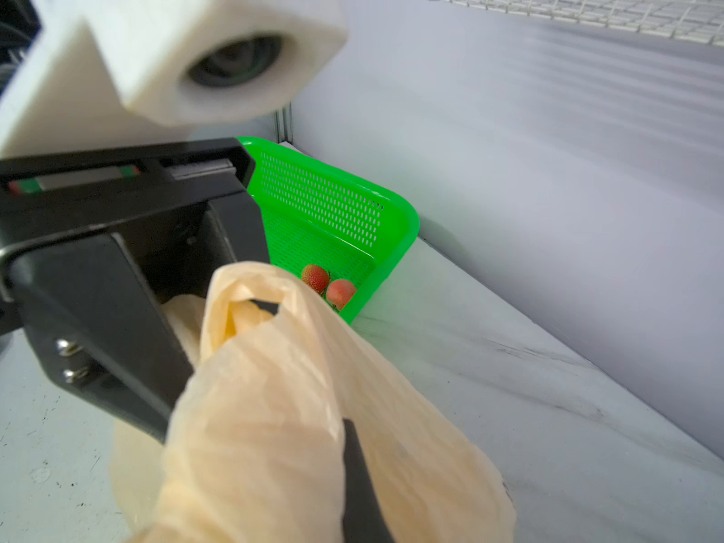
1. distance from camera to the point at [407, 310]?
A. 42.5 cm
B. 62.6 cm
A. 42.5 cm
2. Which is farther out, the point at [90, 385] or the point at [293, 394]?
A. the point at [293, 394]
B. the point at [90, 385]
B. the point at [90, 385]
3. Please identify which of the point at [588, 513] and the point at [488, 302] is nearest the camera.
A. the point at [488, 302]
B. the point at [588, 513]
B. the point at [588, 513]
4. what depth is the point at [658, 376] at
A. 139.1 cm
B. 72.4 cm
C. 37.7 cm
C. 37.7 cm
5. What is the distance between the camera and the point at [464, 117]?
A. 40.9 cm
B. 73.4 cm
A. 40.9 cm
6. What's the distance between the point at [488, 302] and the point at [464, 117]?
A. 37.1 cm
B. 58.5 cm
C. 14.9 cm
D. 23.5 cm
D. 23.5 cm
7. how far is it the point at [293, 394] to the point at [658, 376]
A. 97.4 cm
B. 46.7 cm
B. 46.7 cm
